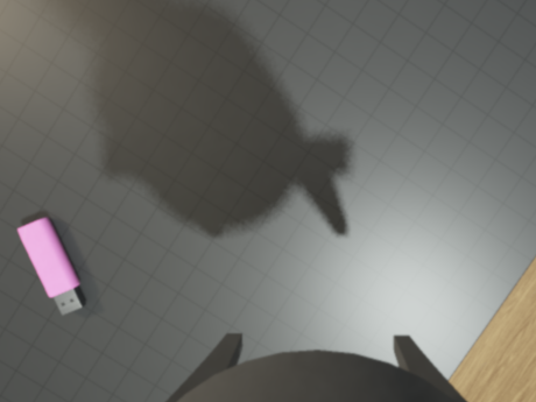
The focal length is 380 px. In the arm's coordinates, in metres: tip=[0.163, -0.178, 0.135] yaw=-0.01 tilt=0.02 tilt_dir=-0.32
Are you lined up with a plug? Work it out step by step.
Plug: at (53, 265)
Spot straight below the gripper: (315, 284)
Offset right in the image ≈ -0.142 m
Offset up in the image ≈ 0.013 m
Image right, in the arm's axes = (cos(yaw), sin(yaw)) = (cos(-0.01), sin(-0.01)) = (1.000, -0.010)
Image up, in the arm's axes = (-sin(yaw), cos(yaw)) = (0.010, 1.000)
Move = offset right × image right + offset up × image up = -0.142 × (1.000, -0.010) + 0.013 × (0.010, 1.000) = (-0.142, 0.014) m
New position = tip + move = (0.163, -0.178) + (-0.142, 0.014) = (0.021, -0.164) m
Distance to move = √((-0.142)² + 0.014²) = 0.143 m
Lined up (within 0.02 m)? 0.143 ≥ 0.02, so no
